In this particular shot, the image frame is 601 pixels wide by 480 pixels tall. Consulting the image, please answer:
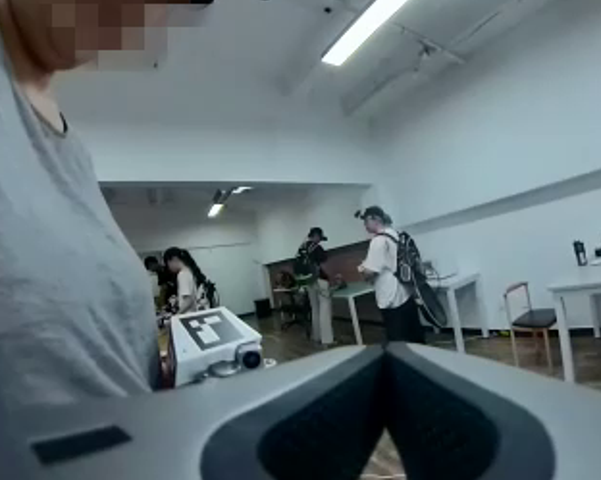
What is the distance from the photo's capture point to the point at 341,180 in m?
3.47

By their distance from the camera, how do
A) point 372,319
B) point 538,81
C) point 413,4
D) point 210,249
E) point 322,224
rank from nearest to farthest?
point 538,81
point 413,4
point 372,319
point 322,224
point 210,249

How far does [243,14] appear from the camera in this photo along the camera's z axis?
2216 mm

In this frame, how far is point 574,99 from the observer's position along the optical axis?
1441 millimetres

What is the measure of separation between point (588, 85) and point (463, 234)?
1943mm

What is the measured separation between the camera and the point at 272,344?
441.3 cm

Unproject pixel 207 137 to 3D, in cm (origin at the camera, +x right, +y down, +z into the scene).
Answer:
(-97.2, -99.0, 285.5)

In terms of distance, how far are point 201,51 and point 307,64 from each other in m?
1.12

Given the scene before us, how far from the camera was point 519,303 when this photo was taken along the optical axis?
229.8 centimetres

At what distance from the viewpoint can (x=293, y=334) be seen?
4743mm

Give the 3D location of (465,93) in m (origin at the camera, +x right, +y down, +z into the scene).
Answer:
(1.625, -1.505, 2.364)

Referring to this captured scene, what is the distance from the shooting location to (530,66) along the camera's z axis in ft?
5.57

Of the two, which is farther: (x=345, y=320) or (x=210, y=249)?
(x=210, y=249)

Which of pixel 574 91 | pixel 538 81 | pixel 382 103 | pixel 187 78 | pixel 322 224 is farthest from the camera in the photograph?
pixel 322 224

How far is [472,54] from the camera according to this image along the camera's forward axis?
2176 millimetres

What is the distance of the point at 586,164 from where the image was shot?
1.49 m

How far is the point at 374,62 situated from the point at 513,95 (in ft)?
5.28

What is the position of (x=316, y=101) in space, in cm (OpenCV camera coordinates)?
(14.3, -175.4, 344.1)

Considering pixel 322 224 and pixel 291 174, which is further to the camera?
pixel 322 224

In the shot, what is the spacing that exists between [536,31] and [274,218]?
5.51 meters

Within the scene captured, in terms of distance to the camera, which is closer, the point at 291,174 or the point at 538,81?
the point at 538,81

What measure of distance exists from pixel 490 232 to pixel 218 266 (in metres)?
5.32

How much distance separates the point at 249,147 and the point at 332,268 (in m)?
2.85
